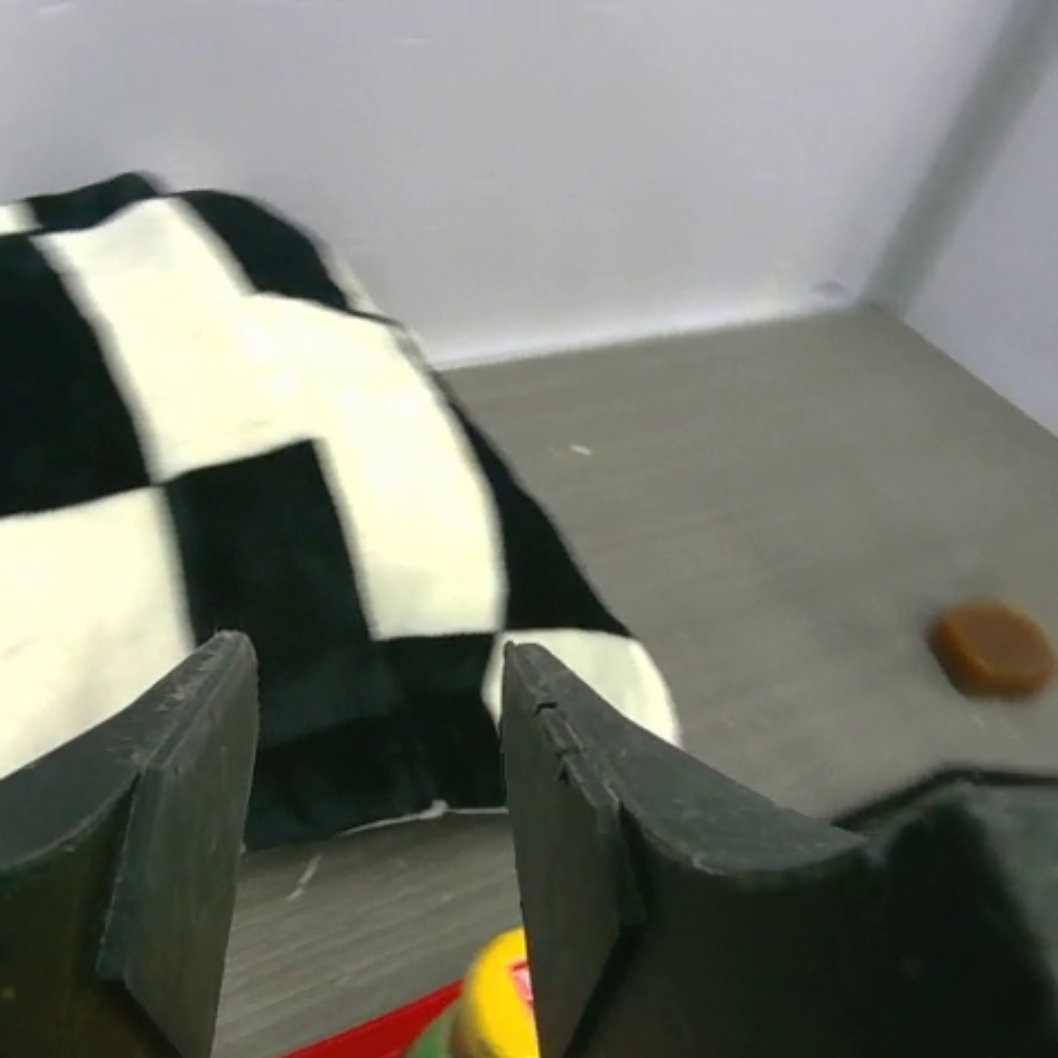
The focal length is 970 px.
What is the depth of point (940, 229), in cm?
83.1
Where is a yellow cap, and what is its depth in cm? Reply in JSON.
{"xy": [487, 1018], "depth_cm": 20.0}
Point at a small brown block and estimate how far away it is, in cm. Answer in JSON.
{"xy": [989, 644], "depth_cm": 52.8}
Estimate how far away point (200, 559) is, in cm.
32.5
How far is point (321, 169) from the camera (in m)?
0.588
